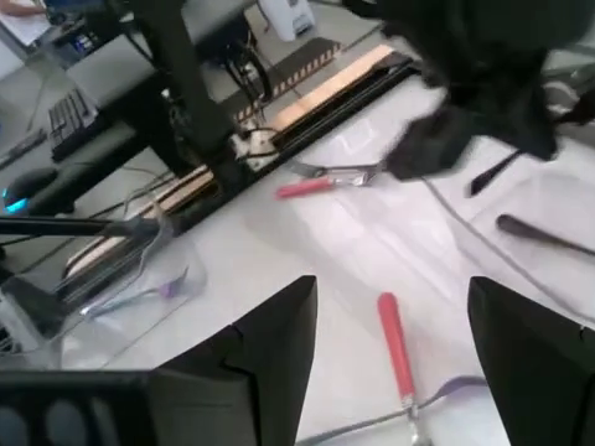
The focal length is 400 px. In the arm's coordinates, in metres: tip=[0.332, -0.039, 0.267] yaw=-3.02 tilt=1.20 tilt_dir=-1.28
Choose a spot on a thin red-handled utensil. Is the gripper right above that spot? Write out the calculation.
Thin red-handled utensil: pixel (386, 302)
Going straight down, the gripper lands: below the picture
Offset right in the picture ≈ -0.082 m
Offset up in the picture ≈ 0.176 m
Picture right, in the arm's axes = (cos(yaw), sin(yaw)) = (cos(-3.02), sin(-3.02)) = (-0.993, -0.121)
Picture up, in the arm's axes = (-sin(yaw), cos(yaw)) = (0.121, -0.993)
Move = offset right × picture right + offset up × picture up = -0.082 × (-0.993, -0.121) + 0.176 × (0.121, -0.993) = (0.103, -0.165) m
Goal = tip + move = (0.332, -0.039) + (0.103, -0.165) = (0.435, -0.204) m
Distance to move = √(0.103² + (-0.165)²) = 0.195 m
Lined up (within 0.02 m)? 0.195 ≥ 0.02, so no
